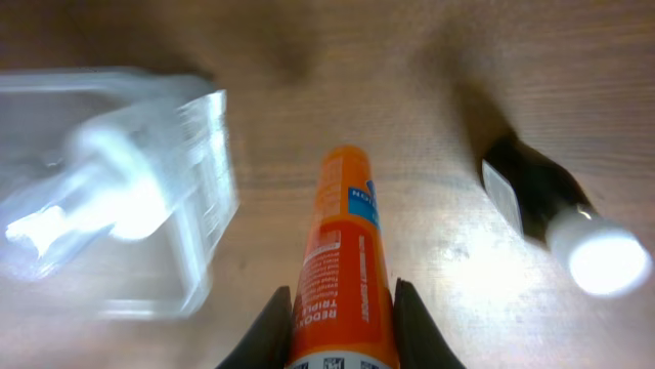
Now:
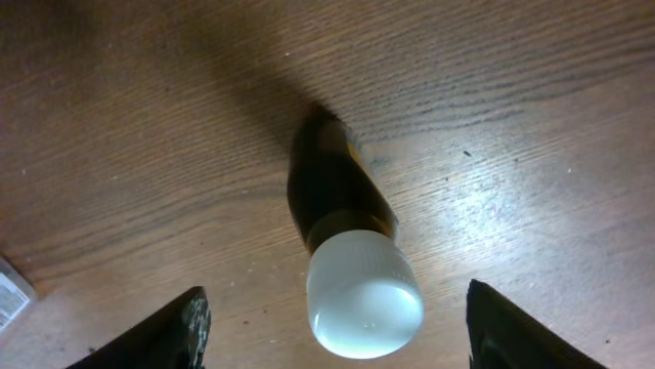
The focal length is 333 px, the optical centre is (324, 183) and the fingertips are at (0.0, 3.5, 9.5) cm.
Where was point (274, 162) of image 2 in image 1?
[461, 162]
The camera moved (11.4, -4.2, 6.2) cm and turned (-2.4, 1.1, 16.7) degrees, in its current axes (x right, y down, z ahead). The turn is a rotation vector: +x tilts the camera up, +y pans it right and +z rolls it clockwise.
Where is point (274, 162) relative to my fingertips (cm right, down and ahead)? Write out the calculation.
In image 1: (461, 162)
Lens distortion: small
With the camera's turn undone = (461, 162) rotated by (2.4, -1.1, -16.7) degrees = (441, 111)
Disparity in x = 441 - 274 = 167 px
Pixels from centre = 441 - 324 = 117 px
Depth = (focal length × move right - pixels from centre × move ahead) / disparity = (333 × 11.4 - 117 × 6.2) / 167 = (3796.2 - 725.4) / 167 = 3070.8 / 167 = 18.4 cm
Right of the camera = (x - centre x) × depth / focal length = (274 - 324) × 18.4 / 333 = -2.8 cm
Down from the camera = (y - centre y) × depth / focal length = (162 - 183) × 18.4 / 333 = -1.2 cm
From the fingertips = (right, down, depth) - fingertips = (-2.8, -1.2, 18.4) - (0.0, 3.5, 9.5) = (-2.8, -4.7, 8.9) cm
Is that point where the fingertips would close? no
